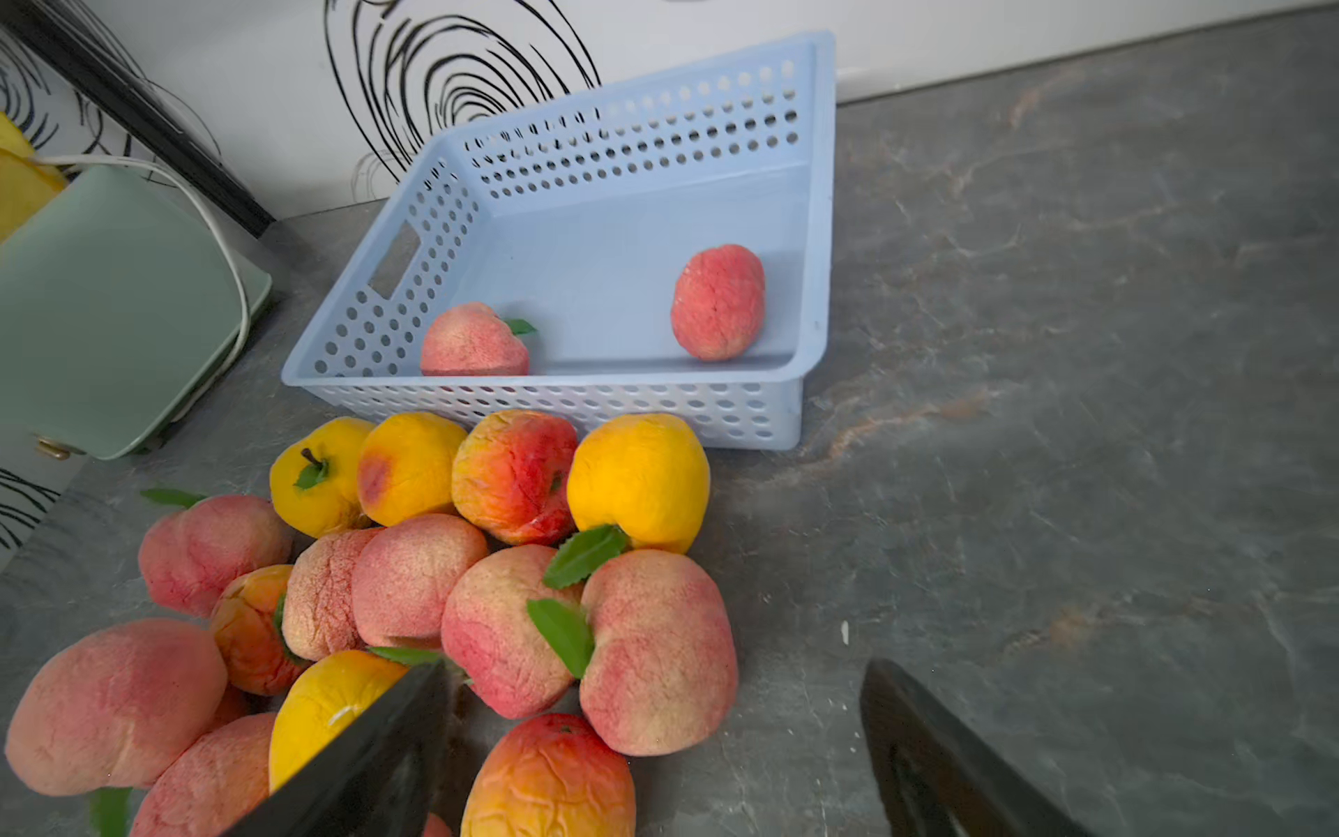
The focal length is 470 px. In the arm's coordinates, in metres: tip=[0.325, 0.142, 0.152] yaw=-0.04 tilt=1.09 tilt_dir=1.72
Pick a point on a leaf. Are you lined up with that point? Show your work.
Leaf: pixel (560, 623)
Going straight down, the gripper lands at: (764, 724)
Error right in the image: about -0.059 m
Error up in the image: about 0.026 m
Image right, in the arm's axes = (cos(yaw), sin(yaw)) = (cos(-0.04), sin(-0.04)) = (0.999, -0.040)
Image up, in the arm's axes = (-sin(yaw), cos(yaw)) = (0.040, 0.999)
Move = error right * image right + error up * image up = -0.059 * (0.999, -0.040) + 0.026 * (0.040, 0.999) = (-0.058, 0.028) m
Target = tip + move = (0.325, 0.142) + (-0.058, 0.028) = (0.267, 0.170) m
Distance to move = sqrt((-0.058)^2 + 0.028^2) = 0.064 m
Lined up (within 0.02 m)? 0.064 >= 0.02, so no
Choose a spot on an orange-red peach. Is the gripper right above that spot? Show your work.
Orange-red peach: pixel (662, 672)
Going straight down, the gripper lands at: (764, 724)
Error right in the image: about -0.025 m
Error up in the image: about 0.012 m
Image right, in the arm's axes = (cos(yaw), sin(yaw)) = (cos(-0.04), sin(-0.04)) = (0.999, -0.040)
Image up, in the arm's axes = (-sin(yaw), cos(yaw)) = (0.040, 0.999)
Move = error right * image right + error up * image up = -0.025 * (0.999, -0.040) + 0.012 * (0.040, 0.999) = (-0.024, 0.013) m
Target = tip + move = (0.325, 0.142) + (-0.024, 0.013) = (0.301, 0.155) m
Distance to move = sqrt((-0.024)^2 + 0.013^2) = 0.027 m
Lined up (within 0.02 m)? 0.027 >= 0.02, so no
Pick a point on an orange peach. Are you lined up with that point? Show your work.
Orange peach: pixel (415, 559)
Going straight down, the gripper lands at: (764, 724)
Error right in the image: about -0.144 m
Error up in the image: about 0.059 m
Image right, in the arm's axes = (cos(yaw), sin(yaw)) = (cos(-0.04), sin(-0.04)) = (0.999, -0.040)
Image up, in the arm's axes = (-sin(yaw), cos(yaw)) = (0.040, 0.999)
Move = error right * image right + error up * image up = -0.144 * (0.999, -0.040) + 0.059 * (0.040, 0.999) = (-0.141, 0.065) m
Target = tip + move = (0.325, 0.142) + (-0.141, 0.065) = (0.184, 0.207) m
Distance to move = sqrt((-0.141)^2 + 0.065^2) = 0.155 m
Lined up (within 0.02 m)? 0.155 >= 0.02, so no
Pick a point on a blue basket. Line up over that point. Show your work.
Blue basket: pixel (560, 204)
Going straight down, the gripper lands at: (764, 724)
Error right in the image: about -0.141 m
Error up in the image: about 0.391 m
Image right, in the arm's axes = (cos(yaw), sin(yaw)) = (cos(-0.04), sin(-0.04)) = (0.999, -0.040)
Image up, in the arm's axes = (-sin(yaw), cos(yaw)) = (0.040, 0.999)
Move = error right * image right + error up * image up = -0.141 * (0.999, -0.040) + 0.391 * (0.040, 0.999) = (-0.125, 0.396) m
Target = tip + move = (0.325, 0.142) + (-0.125, 0.396) = (0.200, 0.538) m
Distance to move = sqrt((-0.125)^2 + 0.396^2) = 0.415 m
Lined up before moving (within 0.02 m)? 0.415 >= 0.02, so no
